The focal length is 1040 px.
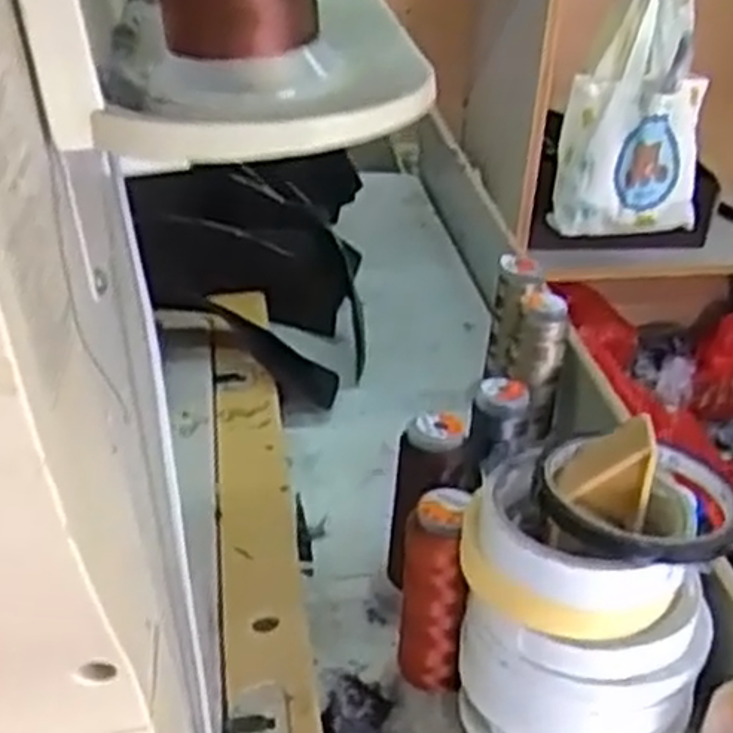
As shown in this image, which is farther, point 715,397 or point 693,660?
point 715,397

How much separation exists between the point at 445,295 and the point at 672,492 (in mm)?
547

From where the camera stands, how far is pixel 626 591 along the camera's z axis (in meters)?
0.41

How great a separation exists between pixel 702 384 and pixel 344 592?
4.523 ft

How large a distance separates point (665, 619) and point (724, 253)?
1.36m

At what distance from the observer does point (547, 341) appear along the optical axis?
72.4 centimetres

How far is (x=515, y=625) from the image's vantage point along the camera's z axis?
1.434 feet

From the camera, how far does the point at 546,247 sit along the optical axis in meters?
1.59

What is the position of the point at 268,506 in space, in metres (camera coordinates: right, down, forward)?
(-0.062, 0.088, 0.655)

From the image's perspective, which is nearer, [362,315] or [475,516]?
[475,516]

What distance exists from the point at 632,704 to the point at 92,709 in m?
0.23

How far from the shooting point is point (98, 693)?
1.089ft

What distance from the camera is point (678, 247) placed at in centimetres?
165.0

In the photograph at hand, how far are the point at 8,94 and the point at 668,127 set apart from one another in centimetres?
120.7

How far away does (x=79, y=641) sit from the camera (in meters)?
0.31

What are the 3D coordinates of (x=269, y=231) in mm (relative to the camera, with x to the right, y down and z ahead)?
(-86, -120, 931)

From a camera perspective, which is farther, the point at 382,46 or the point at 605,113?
the point at 605,113

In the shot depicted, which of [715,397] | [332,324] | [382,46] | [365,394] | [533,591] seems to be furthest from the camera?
[715,397]

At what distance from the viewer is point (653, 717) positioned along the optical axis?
44.8 centimetres

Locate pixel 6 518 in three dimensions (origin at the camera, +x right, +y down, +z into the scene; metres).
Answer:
(-0.091, 0.038, 0.265)

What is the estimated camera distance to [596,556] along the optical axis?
16.31 inches

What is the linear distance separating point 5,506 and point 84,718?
0.361 ft

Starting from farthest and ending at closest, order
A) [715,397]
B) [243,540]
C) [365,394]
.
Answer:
[715,397], [365,394], [243,540]
